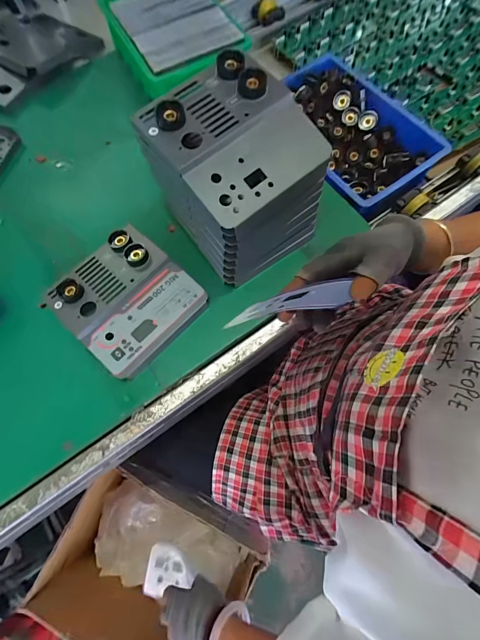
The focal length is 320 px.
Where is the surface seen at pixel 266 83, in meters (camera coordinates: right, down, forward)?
(0.028, -0.251, 0.336)

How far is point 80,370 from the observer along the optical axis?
0.460 metres

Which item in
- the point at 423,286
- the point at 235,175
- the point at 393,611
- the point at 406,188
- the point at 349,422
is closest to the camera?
the point at 393,611

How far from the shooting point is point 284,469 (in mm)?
417

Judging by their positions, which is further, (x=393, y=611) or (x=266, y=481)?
(x=266, y=481)

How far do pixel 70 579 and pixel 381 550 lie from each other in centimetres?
78.6

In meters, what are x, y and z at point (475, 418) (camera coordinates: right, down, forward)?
(0.148, 0.062, 0.199)

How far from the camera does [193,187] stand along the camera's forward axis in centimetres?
32.2

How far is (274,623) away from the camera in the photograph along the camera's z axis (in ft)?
3.081

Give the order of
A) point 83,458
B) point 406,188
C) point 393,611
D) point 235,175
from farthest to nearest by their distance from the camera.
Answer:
point 406,188 → point 83,458 → point 235,175 → point 393,611

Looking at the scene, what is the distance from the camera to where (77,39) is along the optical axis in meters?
0.588

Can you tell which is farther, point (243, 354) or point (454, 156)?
point (454, 156)

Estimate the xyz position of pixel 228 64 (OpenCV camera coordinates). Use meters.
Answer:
(-0.012, -0.276, 0.342)

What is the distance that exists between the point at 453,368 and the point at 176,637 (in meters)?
0.482

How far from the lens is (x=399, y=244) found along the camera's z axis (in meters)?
0.285

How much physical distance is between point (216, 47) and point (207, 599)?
80.5 centimetres

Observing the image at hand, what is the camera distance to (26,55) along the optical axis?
1.975 ft

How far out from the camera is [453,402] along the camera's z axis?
21.5 centimetres

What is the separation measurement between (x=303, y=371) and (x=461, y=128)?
1.879 feet

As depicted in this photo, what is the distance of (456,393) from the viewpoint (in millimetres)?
219

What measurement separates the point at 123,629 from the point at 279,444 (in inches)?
21.01

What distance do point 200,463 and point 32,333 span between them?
326 millimetres

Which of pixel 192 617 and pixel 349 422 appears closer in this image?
pixel 349 422
